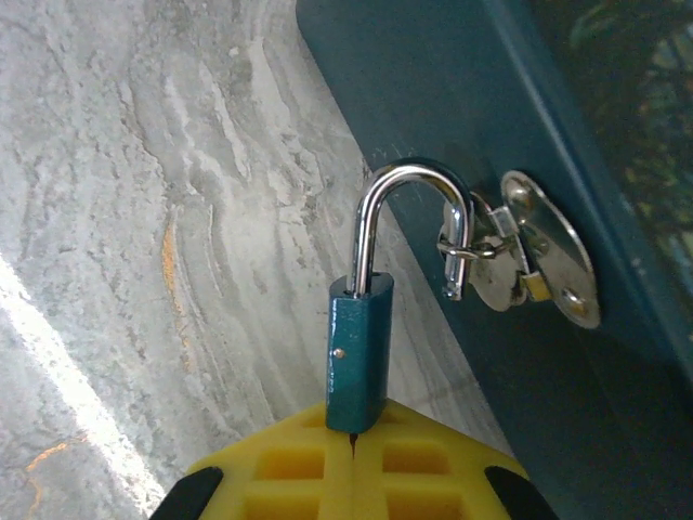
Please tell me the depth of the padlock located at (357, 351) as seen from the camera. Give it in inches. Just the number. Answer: 2.9
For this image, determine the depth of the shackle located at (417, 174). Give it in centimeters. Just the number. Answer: 6.9
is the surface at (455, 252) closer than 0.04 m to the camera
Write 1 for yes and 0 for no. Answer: 0
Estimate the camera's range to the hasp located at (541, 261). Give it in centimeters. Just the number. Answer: 5.9
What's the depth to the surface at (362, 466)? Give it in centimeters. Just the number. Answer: 6.4
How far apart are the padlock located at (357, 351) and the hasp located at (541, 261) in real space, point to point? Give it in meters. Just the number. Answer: 0.033
